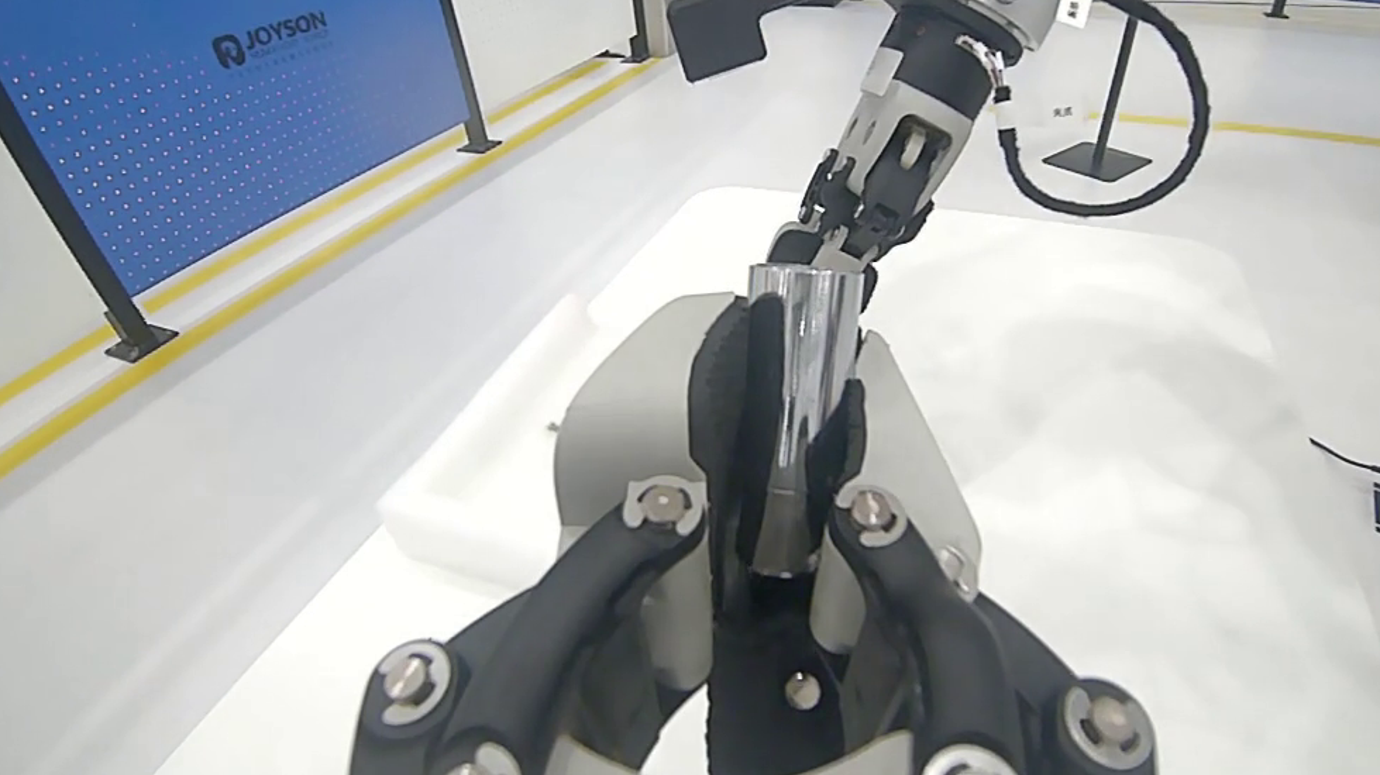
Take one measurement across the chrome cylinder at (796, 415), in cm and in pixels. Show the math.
Physical size ≈ 5.3 cm
Opposite edges: (786, 577), (806, 266)
Apparent size = sqrt((806 - 786)^2 + (577 - 266)^2) = 312 px
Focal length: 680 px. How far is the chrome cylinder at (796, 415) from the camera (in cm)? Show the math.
Distance = focal length * physical size / apparent size = 680 * 5.3 / 312 = 11.6 cm
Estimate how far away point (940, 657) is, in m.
0.072
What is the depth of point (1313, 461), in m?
0.452
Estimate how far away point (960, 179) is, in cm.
240.4
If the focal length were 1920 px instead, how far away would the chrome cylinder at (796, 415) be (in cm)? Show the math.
Distance = focal length * physical size / apparent size = 1920 * 5.3 / 312 = 32.6 cm
